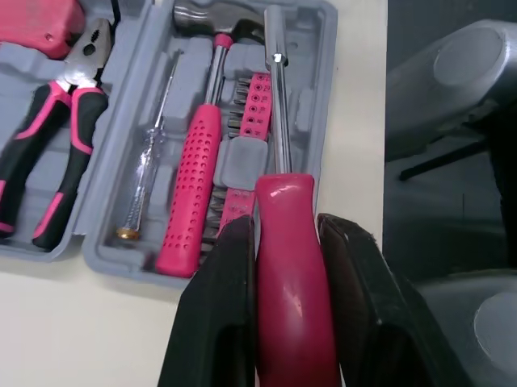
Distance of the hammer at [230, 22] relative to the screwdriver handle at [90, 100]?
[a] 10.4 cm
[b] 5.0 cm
a
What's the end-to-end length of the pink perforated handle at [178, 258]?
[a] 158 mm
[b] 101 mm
b
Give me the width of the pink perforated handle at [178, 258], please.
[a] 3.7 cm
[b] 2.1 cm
b
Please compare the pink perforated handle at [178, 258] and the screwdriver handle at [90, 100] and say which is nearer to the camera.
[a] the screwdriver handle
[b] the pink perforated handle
b
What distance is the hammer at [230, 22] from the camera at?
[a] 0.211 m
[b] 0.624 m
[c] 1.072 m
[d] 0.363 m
a
